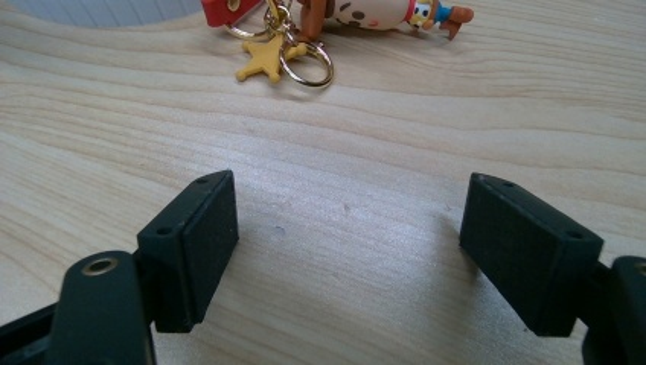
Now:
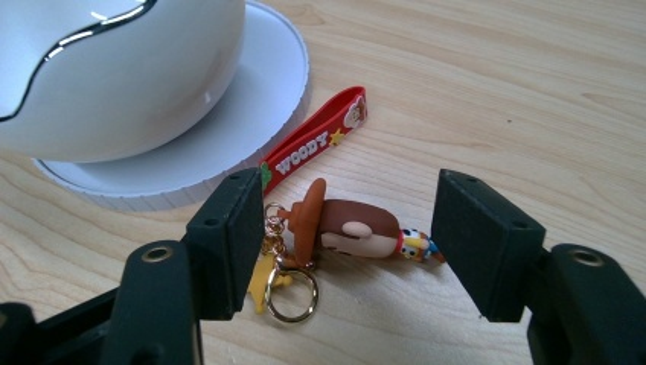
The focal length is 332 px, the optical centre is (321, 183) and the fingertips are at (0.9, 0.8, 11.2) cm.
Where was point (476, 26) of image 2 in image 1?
out of view
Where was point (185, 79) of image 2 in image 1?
out of view
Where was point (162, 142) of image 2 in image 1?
out of view
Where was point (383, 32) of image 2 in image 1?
out of view
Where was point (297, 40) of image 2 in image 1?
out of view
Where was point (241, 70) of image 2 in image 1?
out of view
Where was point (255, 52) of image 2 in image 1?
out of view
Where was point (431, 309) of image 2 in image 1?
[448, 73]
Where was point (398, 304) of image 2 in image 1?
[414, 72]
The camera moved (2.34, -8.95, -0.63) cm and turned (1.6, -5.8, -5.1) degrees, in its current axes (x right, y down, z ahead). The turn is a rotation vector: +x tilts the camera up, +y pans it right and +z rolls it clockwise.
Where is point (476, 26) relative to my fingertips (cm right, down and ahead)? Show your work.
In image 1: out of view, so can't triangulate
Depth ≈ 23.0 cm
Right of the camera = (x - centre x) * depth / focal length = (476 - 321) * 23.0 / 332 = 10.7 cm
Down from the camera = (y - centre y) * depth / focal length = (26 - 183) * 23.0 / 332 = -10.9 cm
From the fingertips = (right, down, depth) - fingertips = (10.7, -10.9, 23.0) - (0.9, 0.8, 11.2) = (9.8, -11.7, 11.8) cm
If I closed now, would that point be between the fingertips? no
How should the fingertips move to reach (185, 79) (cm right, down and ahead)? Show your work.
In image 1: out of view, so can't triangulate
Depth ≈ 12.3 cm
Right of the camera = (x - centre x) * depth / focal length = (185 - 321) * 12.3 / 332 = -5.0 cm
Down from the camera = (y - centre y) * depth / focal length = (79 - 183) * 12.3 / 332 = -3.9 cm
From the fingertips = (right, down, depth) - fingertips = (-5.0, -3.9, 12.3) - (0.9, 0.8, 11.2) = (-5.9, -4.7, 1.1) cm
If I closed now, would that point be between the fingertips? no
